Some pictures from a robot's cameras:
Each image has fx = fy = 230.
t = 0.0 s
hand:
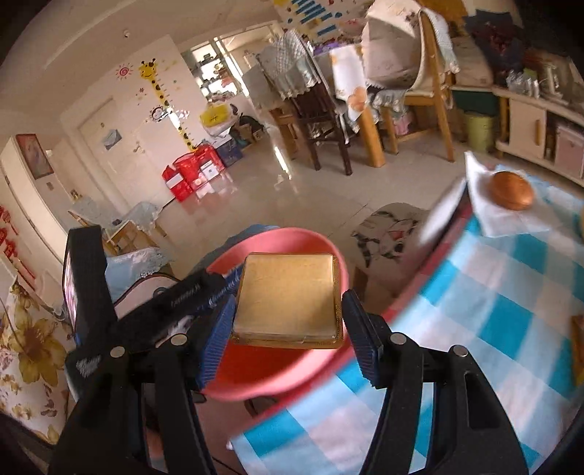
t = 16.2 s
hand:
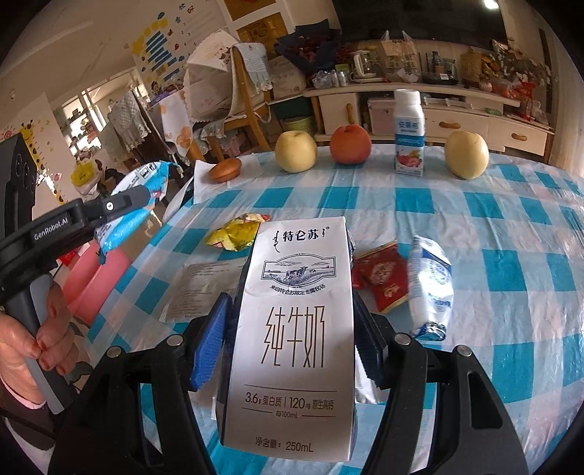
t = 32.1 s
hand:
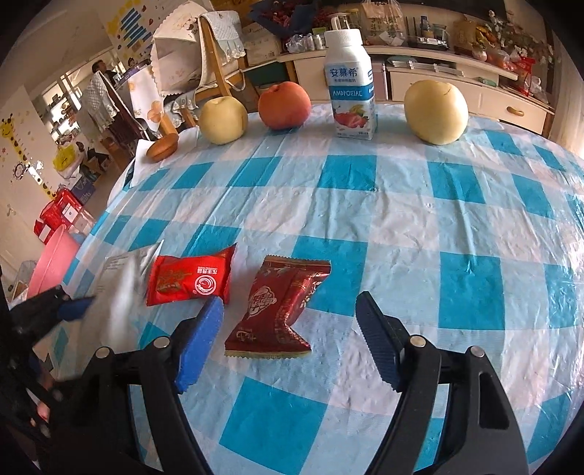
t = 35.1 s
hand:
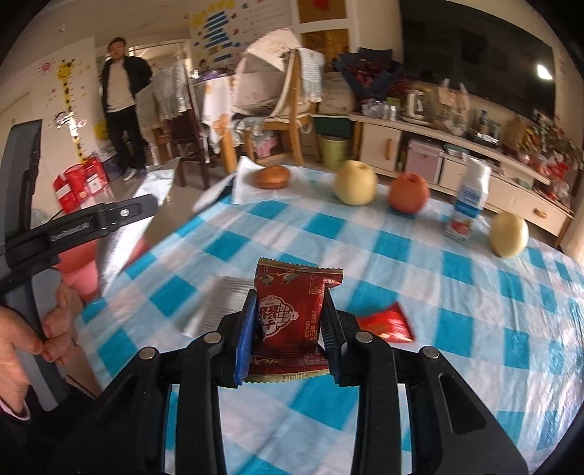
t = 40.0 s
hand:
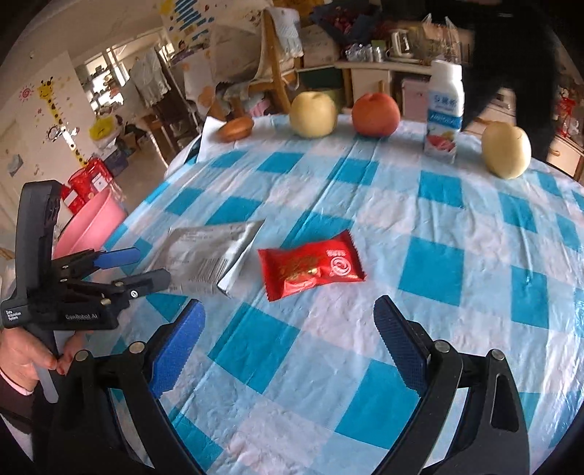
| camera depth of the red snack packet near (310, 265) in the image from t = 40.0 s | 6 in |
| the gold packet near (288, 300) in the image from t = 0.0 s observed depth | 5 in |
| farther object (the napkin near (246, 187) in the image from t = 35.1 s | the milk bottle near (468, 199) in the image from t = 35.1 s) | the napkin |
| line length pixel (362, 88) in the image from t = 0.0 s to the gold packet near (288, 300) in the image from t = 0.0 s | 50 in |
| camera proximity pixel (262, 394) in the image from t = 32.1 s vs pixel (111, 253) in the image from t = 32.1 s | pixel (262, 394) in the image from t = 32.1 s |
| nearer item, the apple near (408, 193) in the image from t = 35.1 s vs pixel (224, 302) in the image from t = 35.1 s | pixel (224, 302) in the image from t = 35.1 s |
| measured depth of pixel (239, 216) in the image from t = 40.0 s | 10 in |
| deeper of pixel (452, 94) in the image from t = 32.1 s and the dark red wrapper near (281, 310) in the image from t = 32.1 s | pixel (452, 94) in the image from t = 32.1 s |
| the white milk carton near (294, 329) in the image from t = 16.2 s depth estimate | 4 in |
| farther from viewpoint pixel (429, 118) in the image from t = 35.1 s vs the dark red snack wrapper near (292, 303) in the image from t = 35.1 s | pixel (429, 118) in the image from t = 35.1 s |
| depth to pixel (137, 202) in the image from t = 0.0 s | 102 in |
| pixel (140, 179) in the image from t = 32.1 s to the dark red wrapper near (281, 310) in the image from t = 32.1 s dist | 17 in |
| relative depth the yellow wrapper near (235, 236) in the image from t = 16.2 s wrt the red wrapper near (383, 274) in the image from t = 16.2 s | 3 in |
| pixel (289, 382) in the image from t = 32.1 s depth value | 5 in |
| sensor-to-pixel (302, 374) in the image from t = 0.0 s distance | 7 in |
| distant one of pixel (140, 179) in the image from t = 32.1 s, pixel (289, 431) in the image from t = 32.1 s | pixel (140, 179) in the image from t = 32.1 s |
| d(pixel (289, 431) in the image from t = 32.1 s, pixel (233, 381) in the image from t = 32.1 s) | 2 in |
